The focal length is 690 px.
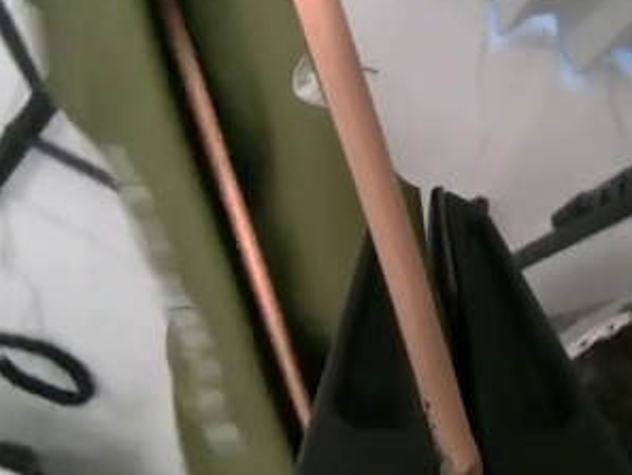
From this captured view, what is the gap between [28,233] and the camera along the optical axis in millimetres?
1084

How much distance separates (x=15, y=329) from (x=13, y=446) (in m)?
0.17

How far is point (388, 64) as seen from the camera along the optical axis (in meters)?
1.24

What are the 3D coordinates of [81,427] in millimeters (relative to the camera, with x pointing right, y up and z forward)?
(-339, -276, 1029)

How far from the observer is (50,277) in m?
1.07

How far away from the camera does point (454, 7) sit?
4.222 feet

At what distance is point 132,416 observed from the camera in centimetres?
104.4

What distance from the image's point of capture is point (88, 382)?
104.1cm

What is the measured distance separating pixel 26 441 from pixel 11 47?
0.55 meters

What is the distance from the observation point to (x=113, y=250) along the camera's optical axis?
1.10 m

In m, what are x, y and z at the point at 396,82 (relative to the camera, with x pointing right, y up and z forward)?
(0.147, 0.280, 1.230)

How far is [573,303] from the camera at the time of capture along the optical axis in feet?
3.88

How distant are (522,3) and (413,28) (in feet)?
0.66

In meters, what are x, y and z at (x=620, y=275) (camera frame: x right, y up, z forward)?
(0.554, -0.070, 1.211)

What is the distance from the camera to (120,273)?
1.09m
